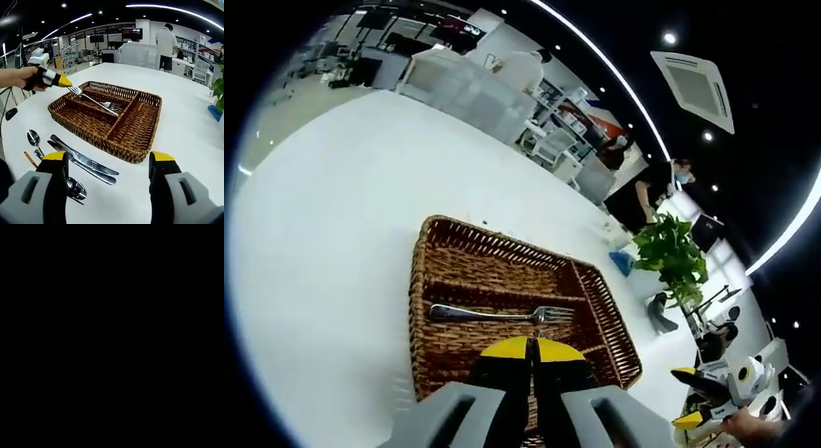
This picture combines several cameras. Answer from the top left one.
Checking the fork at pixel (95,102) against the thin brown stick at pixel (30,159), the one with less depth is the thin brown stick.
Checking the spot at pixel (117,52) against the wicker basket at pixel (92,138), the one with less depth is the wicker basket at pixel (92,138).
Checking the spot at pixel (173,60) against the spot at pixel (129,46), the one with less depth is the spot at pixel (129,46).
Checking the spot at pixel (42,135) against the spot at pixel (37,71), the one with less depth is the spot at pixel (37,71).
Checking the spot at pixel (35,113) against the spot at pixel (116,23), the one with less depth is the spot at pixel (35,113).
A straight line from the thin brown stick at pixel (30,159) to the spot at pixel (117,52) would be 4.17 meters long.
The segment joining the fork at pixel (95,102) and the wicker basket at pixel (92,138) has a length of 0.18 meters.
